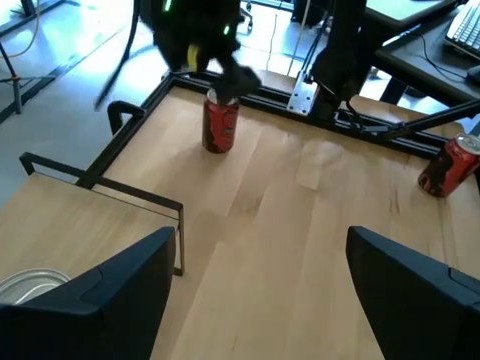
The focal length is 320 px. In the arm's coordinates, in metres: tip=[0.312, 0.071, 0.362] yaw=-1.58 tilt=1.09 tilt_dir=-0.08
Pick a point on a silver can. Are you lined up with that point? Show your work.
Silver can: at (26, 285)
Going straight down, the gripper lands: below the picture
Gap right in the picture: about -0.118 m
Gap up in the picture: about 0.023 m
Picture right, in the arm's axes = (cos(yaw), sin(yaw)) = (cos(-1.58), sin(-1.58)) = (-0.009, -1.000)
Picture up, in the arm's axes = (-sin(yaw), cos(yaw)) = (1.000, -0.009)
Move = gap right * picture right + gap up * picture up = -0.118 * (-0.009, -1.000) + 0.023 * (1.000, -0.009) = (0.024, 0.118) m
Goal = tip + move = (0.312, 0.071) + (0.024, 0.118) = (0.336, 0.189) m
Distance to move = sqrt(0.024^2 + 0.118^2) = 0.120 m
Lined up (within 0.02 m)? 0.120 >= 0.02, so no
